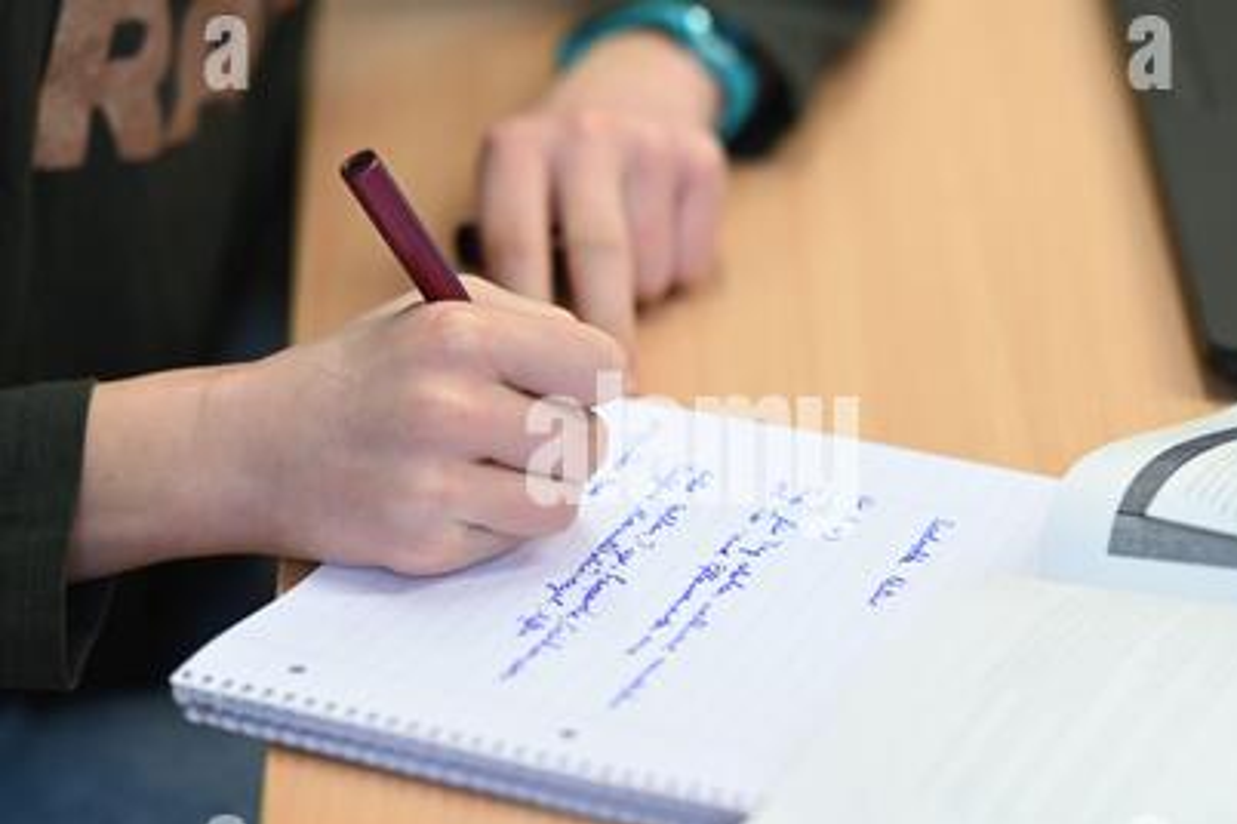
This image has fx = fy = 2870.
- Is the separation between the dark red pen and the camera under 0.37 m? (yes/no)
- no
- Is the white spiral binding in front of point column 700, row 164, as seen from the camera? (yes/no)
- yes
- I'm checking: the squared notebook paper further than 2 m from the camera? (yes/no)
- no
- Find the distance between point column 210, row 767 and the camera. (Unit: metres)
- around 1.140 m
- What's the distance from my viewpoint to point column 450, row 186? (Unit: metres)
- around 1.140 m
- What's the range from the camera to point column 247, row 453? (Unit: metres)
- around 0.920 m
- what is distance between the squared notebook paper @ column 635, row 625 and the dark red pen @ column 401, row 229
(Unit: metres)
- around 0.144 m
